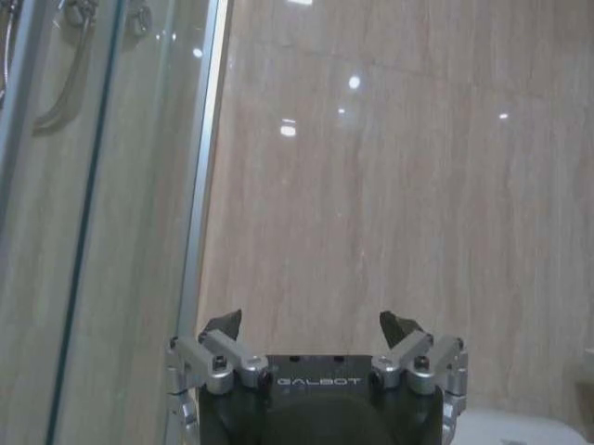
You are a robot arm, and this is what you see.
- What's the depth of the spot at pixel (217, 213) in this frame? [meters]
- about 0.727m
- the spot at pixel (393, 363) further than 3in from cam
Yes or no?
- yes
